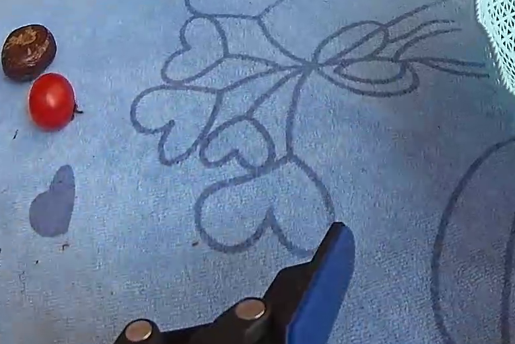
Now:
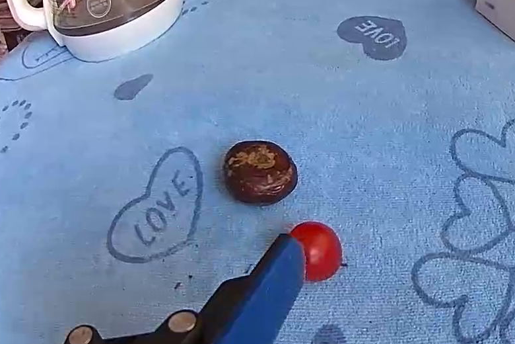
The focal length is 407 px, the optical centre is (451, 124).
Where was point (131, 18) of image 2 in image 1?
out of view
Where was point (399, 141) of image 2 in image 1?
[143, 2]
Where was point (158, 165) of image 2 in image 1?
out of view
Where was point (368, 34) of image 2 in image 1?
out of view
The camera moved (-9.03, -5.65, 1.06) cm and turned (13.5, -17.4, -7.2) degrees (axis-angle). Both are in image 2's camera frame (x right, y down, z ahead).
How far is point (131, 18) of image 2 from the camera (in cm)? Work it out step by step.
Same point in image 1: out of view, so can't triangulate
Depth by eye ≈ 26.0 cm
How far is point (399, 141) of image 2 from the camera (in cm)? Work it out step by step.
Same point in image 1: (143, 2)
Lens distortion: too large to triangulate
Depth by eye ≈ 26.0 cm
